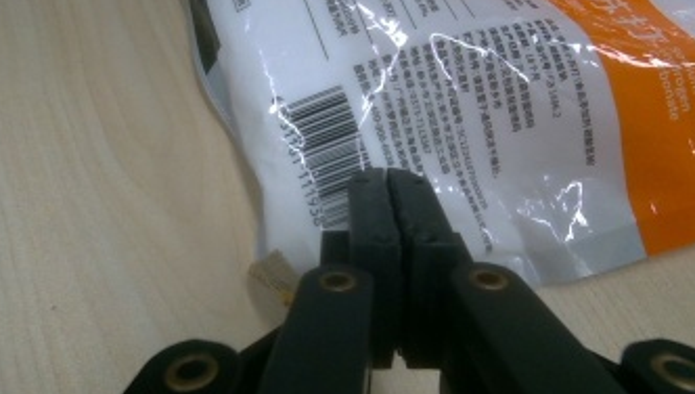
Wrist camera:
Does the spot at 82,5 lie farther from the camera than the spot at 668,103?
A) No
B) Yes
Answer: B
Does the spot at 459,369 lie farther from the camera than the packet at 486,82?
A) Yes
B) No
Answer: B
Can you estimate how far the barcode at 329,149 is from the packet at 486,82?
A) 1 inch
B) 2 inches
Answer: B
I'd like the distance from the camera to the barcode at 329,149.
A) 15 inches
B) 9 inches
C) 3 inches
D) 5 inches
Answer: D
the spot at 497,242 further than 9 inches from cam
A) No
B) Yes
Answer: A
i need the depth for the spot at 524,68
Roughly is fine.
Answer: 5 inches
